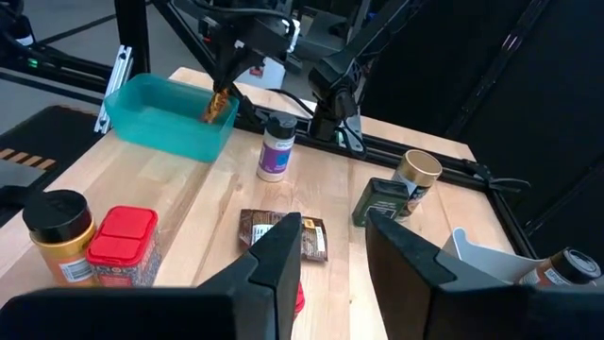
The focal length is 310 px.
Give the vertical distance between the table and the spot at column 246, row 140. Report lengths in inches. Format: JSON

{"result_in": 0}

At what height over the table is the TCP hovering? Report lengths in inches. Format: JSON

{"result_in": 11}

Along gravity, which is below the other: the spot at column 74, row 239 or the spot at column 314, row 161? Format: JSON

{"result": "spot at column 314, row 161"}

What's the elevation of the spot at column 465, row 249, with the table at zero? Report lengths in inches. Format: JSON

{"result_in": 2}

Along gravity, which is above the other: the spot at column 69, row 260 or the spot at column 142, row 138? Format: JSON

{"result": "spot at column 69, row 260"}

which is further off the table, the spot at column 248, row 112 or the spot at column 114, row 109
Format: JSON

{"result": "spot at column 114, row 109"}

